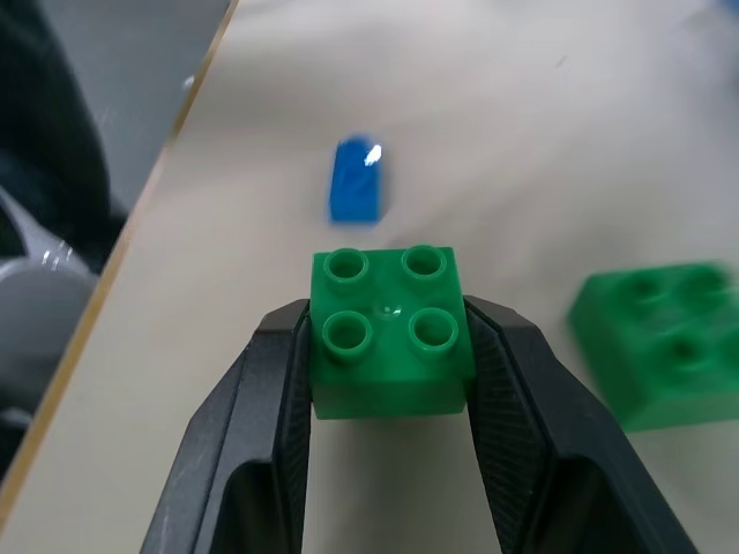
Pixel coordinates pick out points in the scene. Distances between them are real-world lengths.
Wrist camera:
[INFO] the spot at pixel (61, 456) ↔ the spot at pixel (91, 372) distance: 2 cm.
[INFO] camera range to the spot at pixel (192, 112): 20 cm.
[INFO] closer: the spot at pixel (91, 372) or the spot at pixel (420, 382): The spot at pixel (420, 382).
